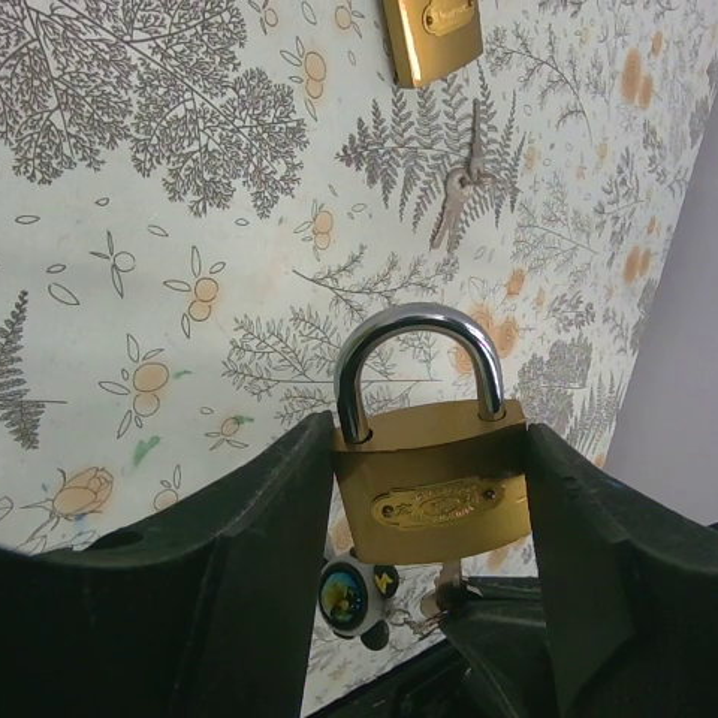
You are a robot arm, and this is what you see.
### After rotating the image 180 degrees, would the steel shackle be shown lower than the brass padlock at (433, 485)?
yes

### If paint floods the photo upward from the bottom, does the steel shackle stay clear of it longer than the brass padlock?
yes

